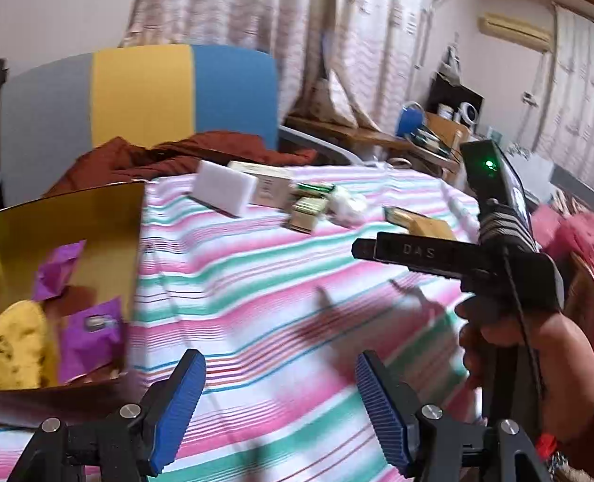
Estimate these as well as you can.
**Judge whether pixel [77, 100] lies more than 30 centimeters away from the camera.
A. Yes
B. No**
A.

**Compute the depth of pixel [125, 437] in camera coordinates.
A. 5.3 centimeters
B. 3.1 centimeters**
A.

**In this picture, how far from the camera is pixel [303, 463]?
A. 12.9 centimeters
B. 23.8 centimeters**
A.

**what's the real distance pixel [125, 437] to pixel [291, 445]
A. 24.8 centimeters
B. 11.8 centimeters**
B.

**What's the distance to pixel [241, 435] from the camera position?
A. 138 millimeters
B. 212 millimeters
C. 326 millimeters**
A.

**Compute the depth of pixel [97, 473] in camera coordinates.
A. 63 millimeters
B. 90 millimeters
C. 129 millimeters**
B.

